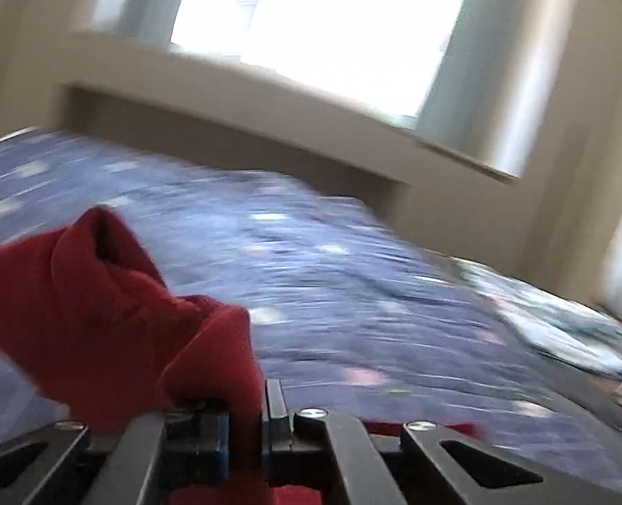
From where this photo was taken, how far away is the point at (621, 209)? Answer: ~195 centimetres.
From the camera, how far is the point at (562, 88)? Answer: ~194 centimetres.
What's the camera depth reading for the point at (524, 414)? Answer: ~53 centimetres.
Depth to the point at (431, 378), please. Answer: ~55 centimetres.
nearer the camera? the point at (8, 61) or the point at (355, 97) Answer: The point at (8, 61).
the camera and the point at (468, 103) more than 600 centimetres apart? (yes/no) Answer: No.
